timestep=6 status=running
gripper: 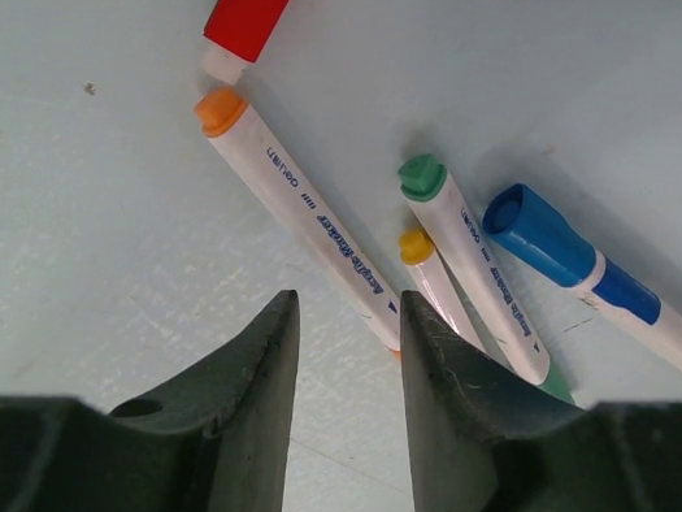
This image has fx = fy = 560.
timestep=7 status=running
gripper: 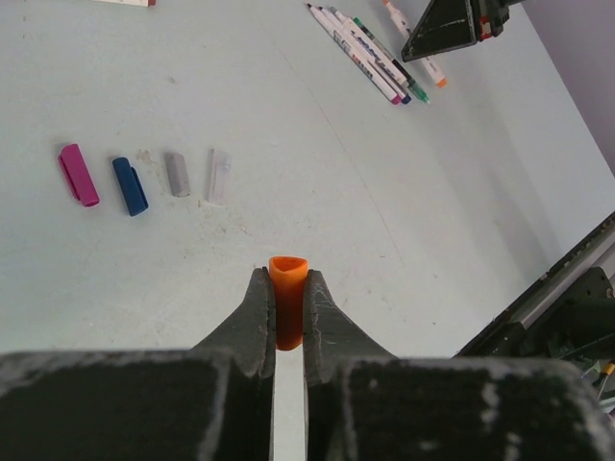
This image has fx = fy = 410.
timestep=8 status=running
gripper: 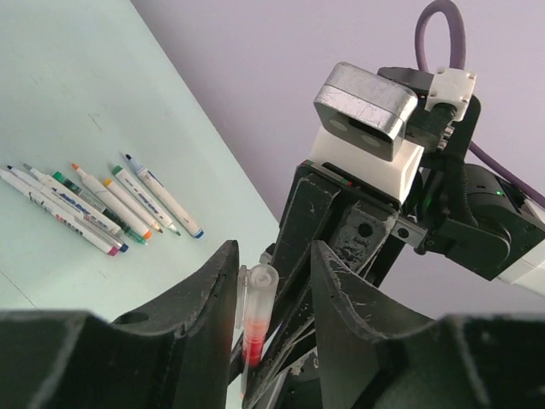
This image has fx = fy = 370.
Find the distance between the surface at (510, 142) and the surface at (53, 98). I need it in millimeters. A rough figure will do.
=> 651 mm.
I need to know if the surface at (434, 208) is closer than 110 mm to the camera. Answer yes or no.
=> No.
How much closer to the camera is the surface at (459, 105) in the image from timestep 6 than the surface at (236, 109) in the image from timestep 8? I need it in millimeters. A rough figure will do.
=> 563 mm.
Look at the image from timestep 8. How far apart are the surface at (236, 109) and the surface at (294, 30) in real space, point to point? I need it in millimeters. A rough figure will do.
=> 173 mm.
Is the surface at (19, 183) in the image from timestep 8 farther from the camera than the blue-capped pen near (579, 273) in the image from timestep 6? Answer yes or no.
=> Yes.
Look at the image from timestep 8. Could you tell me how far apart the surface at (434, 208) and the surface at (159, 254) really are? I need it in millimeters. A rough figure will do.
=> 311 mm.
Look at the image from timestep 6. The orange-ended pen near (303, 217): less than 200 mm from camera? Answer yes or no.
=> Yes.
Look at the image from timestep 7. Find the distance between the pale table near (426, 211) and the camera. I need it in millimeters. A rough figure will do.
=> 416 mm.
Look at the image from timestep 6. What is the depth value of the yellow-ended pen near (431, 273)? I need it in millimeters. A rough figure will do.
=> 160 mm.
